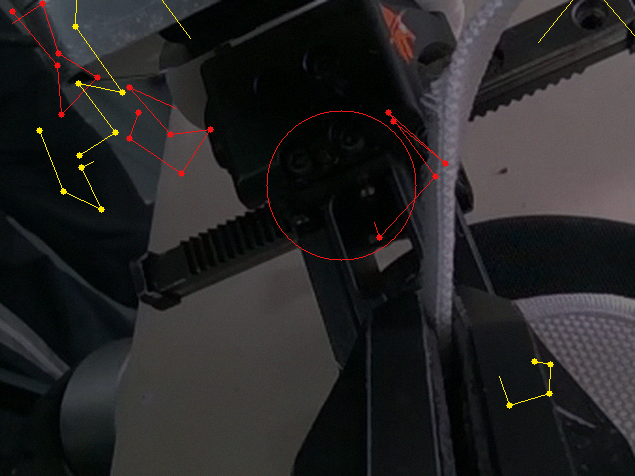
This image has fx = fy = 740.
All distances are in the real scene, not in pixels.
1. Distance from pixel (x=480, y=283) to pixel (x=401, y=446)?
Estimated: 0.055m.
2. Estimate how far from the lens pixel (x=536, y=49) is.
Looks like 0.125m.
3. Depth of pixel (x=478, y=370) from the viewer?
Looks like 0.071m.
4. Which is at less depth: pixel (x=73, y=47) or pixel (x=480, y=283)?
The nearer one is pixel (x=73, y=47).
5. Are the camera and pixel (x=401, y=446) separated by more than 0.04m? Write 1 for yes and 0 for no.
1
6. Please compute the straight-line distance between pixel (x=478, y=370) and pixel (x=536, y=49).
Roughly 0.074m.
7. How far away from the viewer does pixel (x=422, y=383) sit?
Roughly 0.071m.
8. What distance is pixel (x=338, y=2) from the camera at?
That's 0.120m.
